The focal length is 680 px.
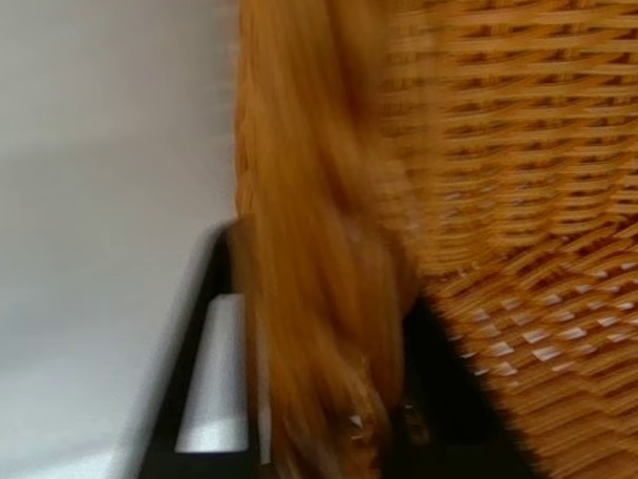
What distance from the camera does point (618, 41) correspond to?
0.172m

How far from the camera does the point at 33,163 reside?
0.507ft

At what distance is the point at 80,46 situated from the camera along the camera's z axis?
0.477 feet

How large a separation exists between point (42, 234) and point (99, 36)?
0.170ft

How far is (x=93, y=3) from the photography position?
0.466 feet

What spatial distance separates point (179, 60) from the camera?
0.514 ft

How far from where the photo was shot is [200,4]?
0.152 m

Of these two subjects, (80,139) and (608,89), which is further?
(608,89)

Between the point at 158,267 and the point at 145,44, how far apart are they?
6.1cm

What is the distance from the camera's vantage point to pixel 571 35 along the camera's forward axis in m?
0.166

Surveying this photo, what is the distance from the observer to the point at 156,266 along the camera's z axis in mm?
184

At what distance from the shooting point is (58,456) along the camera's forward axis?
8.09 inches

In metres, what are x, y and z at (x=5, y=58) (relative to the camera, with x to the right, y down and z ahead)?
(-0.067, -0.039, 0.140)

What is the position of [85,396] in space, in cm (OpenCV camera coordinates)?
(-7.1, 4.8, 19.8)

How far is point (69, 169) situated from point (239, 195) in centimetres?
4.5

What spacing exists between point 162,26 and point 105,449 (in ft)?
0.444

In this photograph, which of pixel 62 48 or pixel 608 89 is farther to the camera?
pixel 608 89

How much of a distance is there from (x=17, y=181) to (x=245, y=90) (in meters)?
0.059

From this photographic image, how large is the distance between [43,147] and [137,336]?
2.57 inches

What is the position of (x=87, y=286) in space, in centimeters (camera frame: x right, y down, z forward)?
(-6.3, 1.3, 17.8)
